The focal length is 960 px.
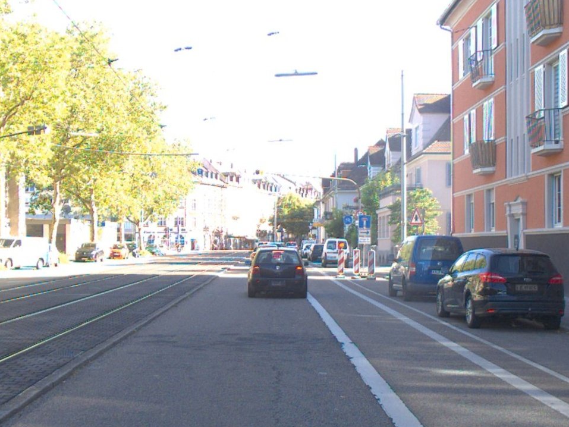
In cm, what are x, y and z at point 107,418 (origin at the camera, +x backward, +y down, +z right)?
(-831, 170, -153)

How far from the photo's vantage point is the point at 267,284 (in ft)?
86.5

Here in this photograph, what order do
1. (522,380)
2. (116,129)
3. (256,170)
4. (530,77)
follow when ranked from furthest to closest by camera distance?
(116,129) → (256,170) → (530,77) → (522,380)

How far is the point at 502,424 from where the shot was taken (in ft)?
27.4

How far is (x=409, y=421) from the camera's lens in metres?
8.41

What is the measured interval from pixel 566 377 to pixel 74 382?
19.2ft

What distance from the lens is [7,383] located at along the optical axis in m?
9.79

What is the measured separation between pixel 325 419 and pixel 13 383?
10.9 ft

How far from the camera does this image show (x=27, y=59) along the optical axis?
49.1 metres

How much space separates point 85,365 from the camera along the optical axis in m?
11.6

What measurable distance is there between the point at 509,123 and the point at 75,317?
63.3 ft

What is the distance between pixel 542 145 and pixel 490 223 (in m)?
7.71

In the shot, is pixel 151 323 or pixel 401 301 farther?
pixel 401 301

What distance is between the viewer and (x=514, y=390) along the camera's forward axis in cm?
1048

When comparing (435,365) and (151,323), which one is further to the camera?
(151,323)

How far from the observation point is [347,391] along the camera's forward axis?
1019cm

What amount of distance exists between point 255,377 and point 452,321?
982cm

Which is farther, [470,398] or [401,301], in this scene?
[401,301]

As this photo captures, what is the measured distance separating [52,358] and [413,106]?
195ft

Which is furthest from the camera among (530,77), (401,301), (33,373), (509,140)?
(509,140)

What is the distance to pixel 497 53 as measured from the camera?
113ft

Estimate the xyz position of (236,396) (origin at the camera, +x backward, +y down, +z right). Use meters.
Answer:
(-9.57, 1.75, -0.48)

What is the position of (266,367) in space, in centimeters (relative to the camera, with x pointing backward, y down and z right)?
(-1189, 182, -23)
